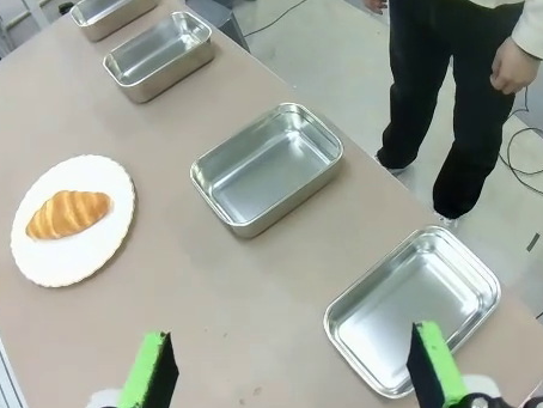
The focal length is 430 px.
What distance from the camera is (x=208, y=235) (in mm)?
575

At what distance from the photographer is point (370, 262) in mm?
522

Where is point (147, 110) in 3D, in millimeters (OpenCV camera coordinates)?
(-211, -160, 707)

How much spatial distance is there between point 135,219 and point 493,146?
3.147 ft

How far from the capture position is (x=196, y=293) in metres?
0.535

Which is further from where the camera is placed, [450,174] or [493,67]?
[450,174]

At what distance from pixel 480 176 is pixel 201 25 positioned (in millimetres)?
926

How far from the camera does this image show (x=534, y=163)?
154.9cm

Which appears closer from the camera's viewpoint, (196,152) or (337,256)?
(337,256)

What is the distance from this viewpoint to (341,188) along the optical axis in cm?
58.0

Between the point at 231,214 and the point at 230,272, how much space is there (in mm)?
82

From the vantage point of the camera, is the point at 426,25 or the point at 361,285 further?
the point at 426,25

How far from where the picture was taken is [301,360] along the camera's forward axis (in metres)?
0.477

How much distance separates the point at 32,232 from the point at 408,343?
549 mm

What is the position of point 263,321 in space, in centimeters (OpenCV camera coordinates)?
(-0.9, 14.1, 50.7)

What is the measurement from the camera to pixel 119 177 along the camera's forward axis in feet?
2.060

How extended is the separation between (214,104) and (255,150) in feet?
0.432

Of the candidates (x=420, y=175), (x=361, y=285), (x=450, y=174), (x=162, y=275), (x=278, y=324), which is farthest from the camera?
(x=420, y=175)

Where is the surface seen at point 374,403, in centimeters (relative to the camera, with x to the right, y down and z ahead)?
(11.7, 22.3, 44.0)

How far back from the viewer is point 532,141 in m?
1.597

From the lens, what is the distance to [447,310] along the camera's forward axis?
1.565 ft

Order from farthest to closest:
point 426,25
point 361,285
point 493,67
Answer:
point 426,25
point 493,67
point 361,285

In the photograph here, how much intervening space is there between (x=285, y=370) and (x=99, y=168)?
0.417 meters
